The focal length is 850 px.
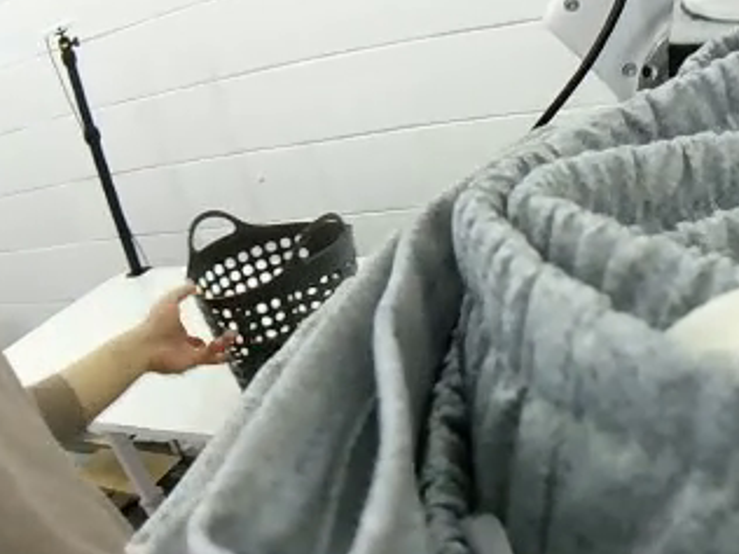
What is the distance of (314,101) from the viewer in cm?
187.4

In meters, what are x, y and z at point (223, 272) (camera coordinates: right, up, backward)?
(-0.191, 0.007, -1.090)

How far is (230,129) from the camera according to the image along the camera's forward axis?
6.532 feet

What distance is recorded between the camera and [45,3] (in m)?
2.069

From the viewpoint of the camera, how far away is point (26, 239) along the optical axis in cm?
245.5

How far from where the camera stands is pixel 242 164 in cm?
201.6

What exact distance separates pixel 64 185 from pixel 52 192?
0.060m

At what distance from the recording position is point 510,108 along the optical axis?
1.699 metres

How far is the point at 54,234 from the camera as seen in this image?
2397 millimetres

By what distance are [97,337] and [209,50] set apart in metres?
0.782

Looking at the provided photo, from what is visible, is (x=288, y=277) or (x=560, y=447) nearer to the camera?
(x=560, y=447)

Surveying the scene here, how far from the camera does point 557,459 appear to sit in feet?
0.253

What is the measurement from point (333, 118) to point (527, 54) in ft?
1.523

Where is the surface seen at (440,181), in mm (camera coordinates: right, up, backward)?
(153, 209, -1824)

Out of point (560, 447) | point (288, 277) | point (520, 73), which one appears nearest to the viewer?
point (560, 447)

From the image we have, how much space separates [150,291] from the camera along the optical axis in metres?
1.678

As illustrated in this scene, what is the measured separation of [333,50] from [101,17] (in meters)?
0.658

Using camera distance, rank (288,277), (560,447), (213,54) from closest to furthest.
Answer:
1. (560,447)
2. (288,277)
3. (213,54)

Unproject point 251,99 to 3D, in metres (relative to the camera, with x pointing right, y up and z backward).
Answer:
(-0.278, 0.414, -1.936)

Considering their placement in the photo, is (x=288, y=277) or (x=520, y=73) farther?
(x=520, y=73)

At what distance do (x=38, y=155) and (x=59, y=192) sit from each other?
0.414 ft

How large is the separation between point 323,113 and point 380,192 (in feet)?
0.721
